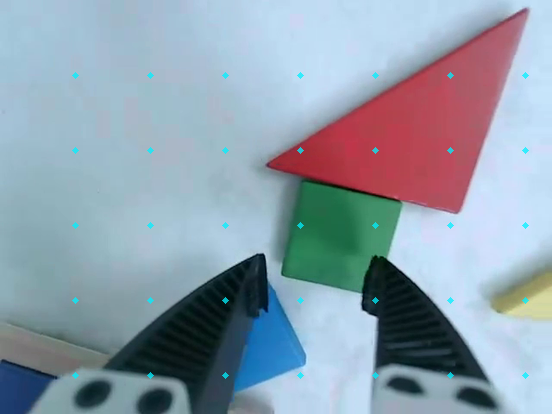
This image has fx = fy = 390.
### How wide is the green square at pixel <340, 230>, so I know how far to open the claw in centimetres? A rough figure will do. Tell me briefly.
4 cm wide.

